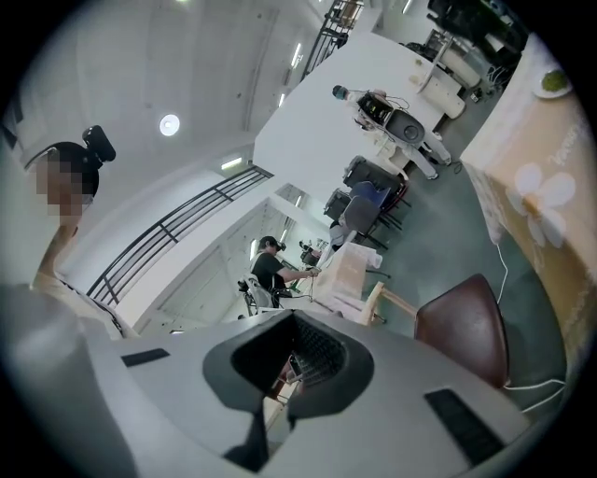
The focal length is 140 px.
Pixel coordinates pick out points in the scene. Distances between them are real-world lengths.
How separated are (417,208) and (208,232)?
3276 mm

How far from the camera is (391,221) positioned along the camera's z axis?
5.432 ft

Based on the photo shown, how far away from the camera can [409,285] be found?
102.0 centimetres

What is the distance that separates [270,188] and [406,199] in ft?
9.825

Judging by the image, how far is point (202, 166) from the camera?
3.519m

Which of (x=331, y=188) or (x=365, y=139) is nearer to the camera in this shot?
(x=365, y=139)

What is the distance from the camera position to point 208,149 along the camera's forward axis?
366.4cm

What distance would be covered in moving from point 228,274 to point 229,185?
2.604 meters

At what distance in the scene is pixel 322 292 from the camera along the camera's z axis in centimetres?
112.5

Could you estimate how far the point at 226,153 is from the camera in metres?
4.026

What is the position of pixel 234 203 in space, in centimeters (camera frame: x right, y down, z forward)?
(-130.6, -83.2, 285.6)

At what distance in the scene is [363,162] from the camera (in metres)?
2.114

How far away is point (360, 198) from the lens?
1538 millimetres

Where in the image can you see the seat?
[462,327]

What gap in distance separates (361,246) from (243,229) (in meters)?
3.025

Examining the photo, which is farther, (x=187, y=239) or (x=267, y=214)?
(x=267, y=214)

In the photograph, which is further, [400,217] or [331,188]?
[331,188]

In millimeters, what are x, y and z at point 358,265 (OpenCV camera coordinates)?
(596, 226, 1248)
